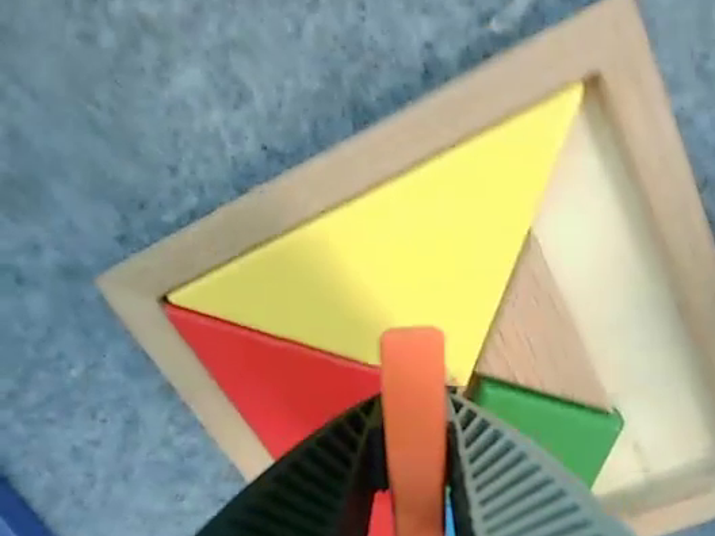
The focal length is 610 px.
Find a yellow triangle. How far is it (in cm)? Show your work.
Location: (420, 252)
Edge pixels: (373, 189), (469, 374)
Size in the image = √((469 - 373)² + (374 - 189)²) = 208 px
Real size ≈ 4.5 cm
Distance = focal length × real size / size in the image = 610 × 4.5 / 208 = 13.2 cm
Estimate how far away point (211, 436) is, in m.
0.15
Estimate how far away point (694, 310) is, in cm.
13.0
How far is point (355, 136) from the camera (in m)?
0.12
